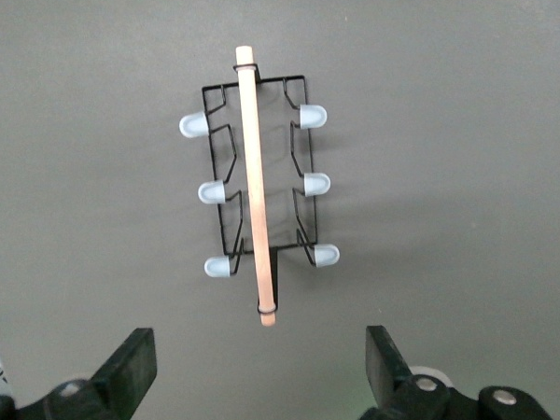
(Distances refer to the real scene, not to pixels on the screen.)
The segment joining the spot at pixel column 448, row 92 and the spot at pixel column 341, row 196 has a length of 193 millimetres.
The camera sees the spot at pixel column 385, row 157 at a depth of 484 millimetres.
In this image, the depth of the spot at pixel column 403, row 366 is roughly 116 millimetres.
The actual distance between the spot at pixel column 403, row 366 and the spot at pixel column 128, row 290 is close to 476 millimetres.
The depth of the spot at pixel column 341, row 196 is 494 millimetres.
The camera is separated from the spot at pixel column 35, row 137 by 462 millimetres.
